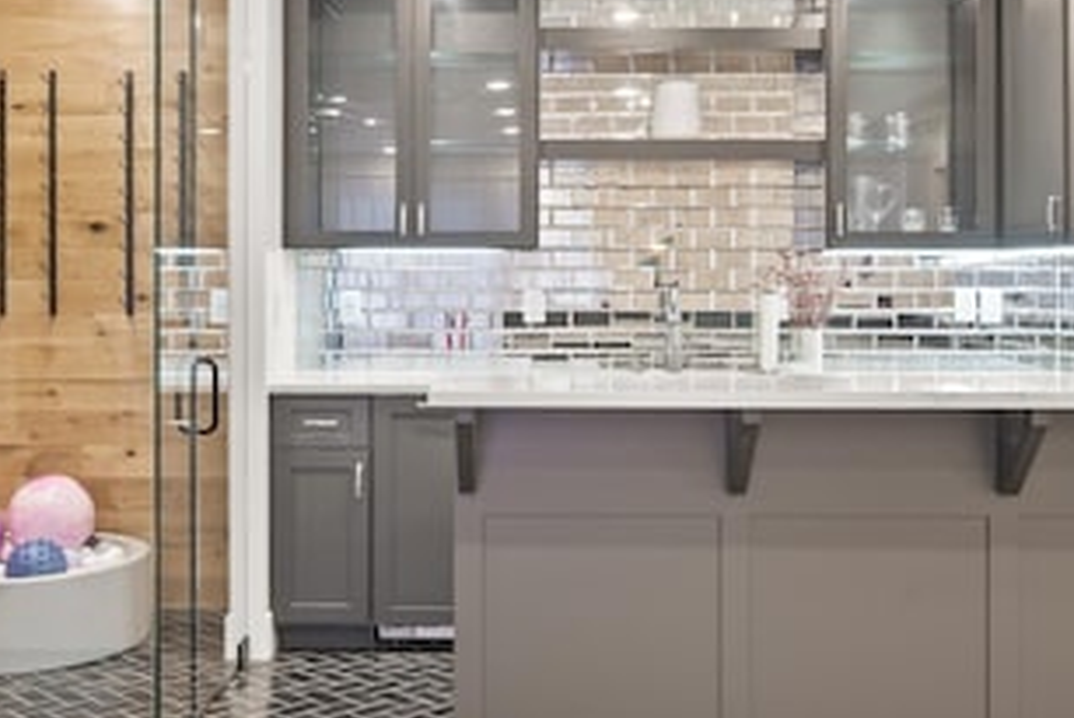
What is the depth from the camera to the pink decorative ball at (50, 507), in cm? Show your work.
Edges: (5, 513), (96, 513)
Physical size across the line of sight ≈ 29.8 cm
Apparent size = 96 - 5 = 91 px
Focal length ≈ 1450 px
Depth = focal length × physical size / apparent size = 1450 × 29.8 / 91 = 474.8 cm
